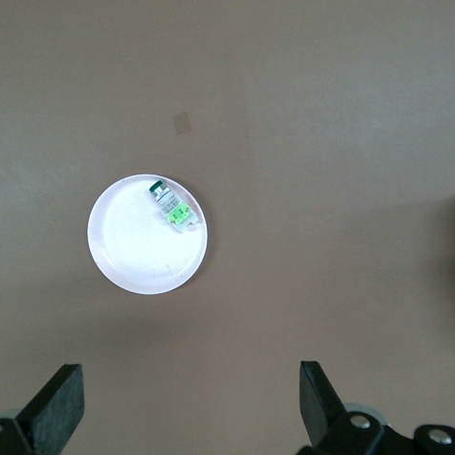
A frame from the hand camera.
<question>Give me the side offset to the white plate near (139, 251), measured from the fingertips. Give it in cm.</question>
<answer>Estimate: 11.3 cm left.</answer>
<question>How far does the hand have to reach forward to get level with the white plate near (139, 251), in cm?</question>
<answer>41.8 cm forward.</answer>
